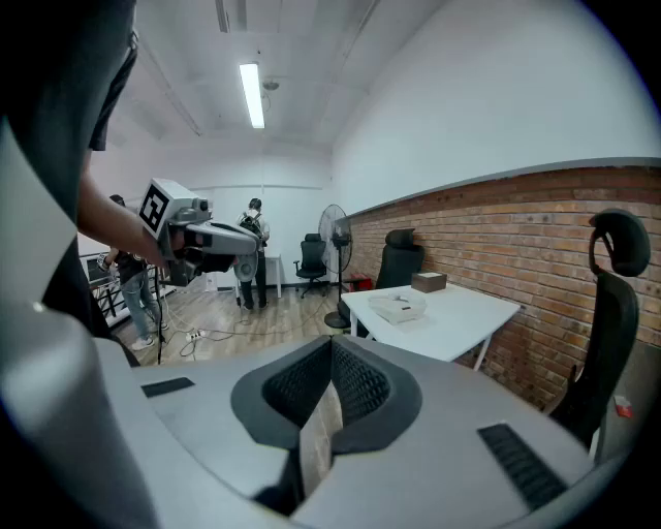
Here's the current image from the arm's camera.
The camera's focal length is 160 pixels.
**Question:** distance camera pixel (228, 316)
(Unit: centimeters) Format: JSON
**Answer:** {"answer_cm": 197.0}

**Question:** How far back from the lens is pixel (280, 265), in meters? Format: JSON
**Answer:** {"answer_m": 3.168}

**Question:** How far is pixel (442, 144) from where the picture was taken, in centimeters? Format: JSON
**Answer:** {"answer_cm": 80.7}

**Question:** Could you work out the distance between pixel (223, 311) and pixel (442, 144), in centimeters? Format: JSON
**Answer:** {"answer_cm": 321.1}

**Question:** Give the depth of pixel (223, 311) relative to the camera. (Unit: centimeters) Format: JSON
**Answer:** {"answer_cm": 209.5}

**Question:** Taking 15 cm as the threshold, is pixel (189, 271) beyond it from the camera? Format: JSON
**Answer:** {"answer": true}

